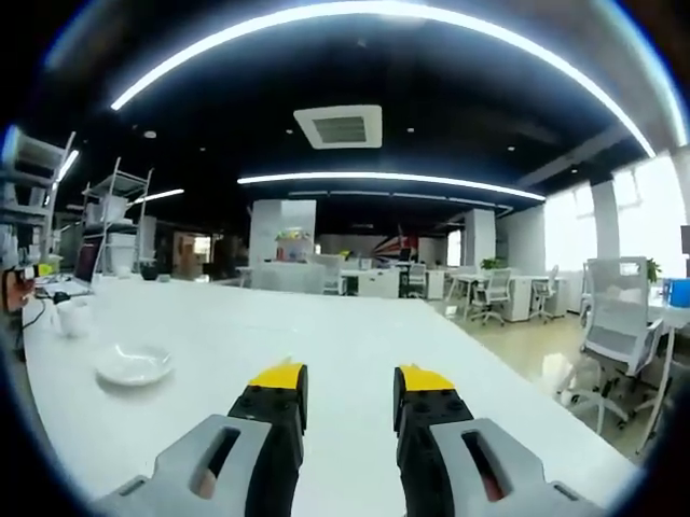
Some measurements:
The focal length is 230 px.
From the camera, how far is point [344, 163]?
3.61 m.

what is distance of point [510, 251] to the camera
5.05 m.

Of the two, point [302, 172] and point [170, 378], which is closest to the camera?
Point [170, 378].

Quick sanity check: point [294, 111] more than 1 m out from the camera? Write 1 for yes and 0 for no.
1

How far off is point [321, 245] from whoever took this picture?
4.98 m.

Please compute the straight-line distance between point [344, 163] and point [170, 378].
3.85 m.

